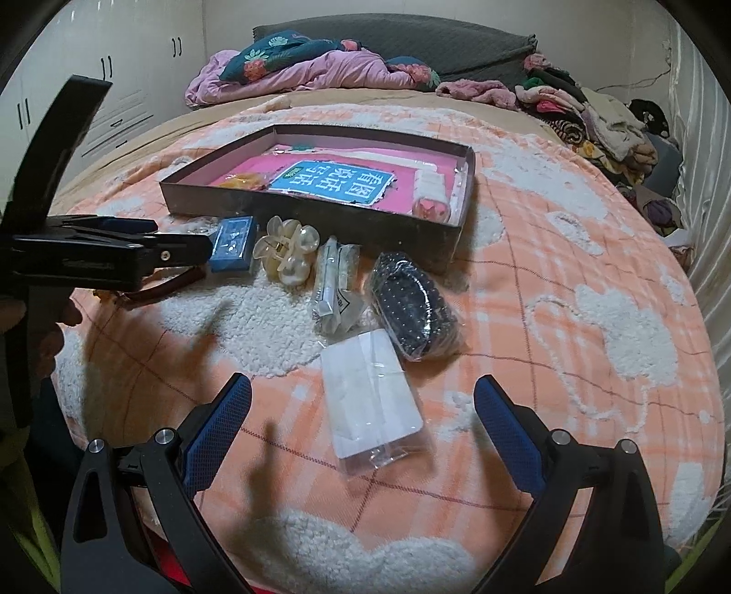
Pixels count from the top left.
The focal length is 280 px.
From the viewpoint of this photo, the purple quilt at pixel [297, 69] is 1091 millimeters away.
The segment joining the dark shallow box at pixel [315, 220] and point [384, 463] has a length of 159 millimeters.
Seen from the camera, the white card at pixel [370, 402] lies at a depth of 117 millimeters.
The z-distance from the camera to point [415, 526] is 93 millimeters.
Relative to the camera, the blue card at pixel [235, 238] sits at a depth of 186 millimeters.
